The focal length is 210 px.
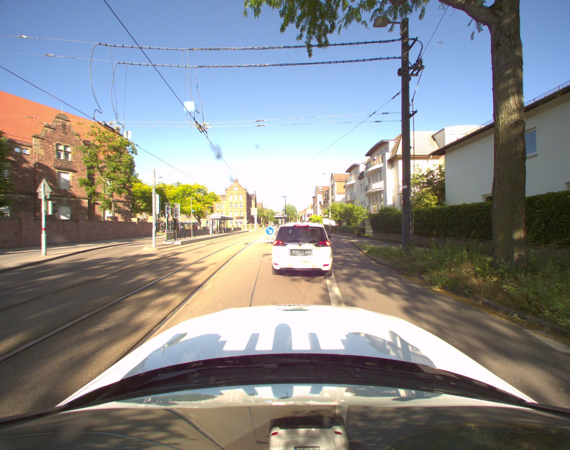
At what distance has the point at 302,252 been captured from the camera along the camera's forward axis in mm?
6058

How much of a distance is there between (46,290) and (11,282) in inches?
83.6

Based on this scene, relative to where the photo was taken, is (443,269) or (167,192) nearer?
(443,269)

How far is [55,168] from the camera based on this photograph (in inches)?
1169

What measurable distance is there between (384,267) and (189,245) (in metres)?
15.3

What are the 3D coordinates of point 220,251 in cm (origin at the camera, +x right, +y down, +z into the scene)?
(-417, 166, 1305)

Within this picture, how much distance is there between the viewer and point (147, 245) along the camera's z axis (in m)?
16.9

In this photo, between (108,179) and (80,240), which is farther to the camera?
(108,179)

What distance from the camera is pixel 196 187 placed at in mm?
52825

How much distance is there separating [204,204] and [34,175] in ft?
94.3

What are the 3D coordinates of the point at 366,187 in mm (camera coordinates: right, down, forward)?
(10451, -4824, 28608)

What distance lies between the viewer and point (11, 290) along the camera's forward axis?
5.52 m

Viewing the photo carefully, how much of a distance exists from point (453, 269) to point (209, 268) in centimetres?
735

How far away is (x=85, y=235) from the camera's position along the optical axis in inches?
814

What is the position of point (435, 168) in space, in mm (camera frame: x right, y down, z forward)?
(13242, -4896, 19300)

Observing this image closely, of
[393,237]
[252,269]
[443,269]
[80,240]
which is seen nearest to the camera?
[443,269]

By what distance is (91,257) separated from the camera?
435 inches

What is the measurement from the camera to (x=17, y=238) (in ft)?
48.8

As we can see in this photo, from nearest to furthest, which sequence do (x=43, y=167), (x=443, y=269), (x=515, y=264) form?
(x=515, y=264) → (x=443, y=269) → (x=43, y=167)

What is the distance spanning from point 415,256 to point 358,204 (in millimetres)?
28236

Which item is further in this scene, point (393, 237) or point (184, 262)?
point (393, 237)

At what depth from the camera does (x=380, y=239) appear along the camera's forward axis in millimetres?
17617

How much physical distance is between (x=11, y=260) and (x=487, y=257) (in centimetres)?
1772
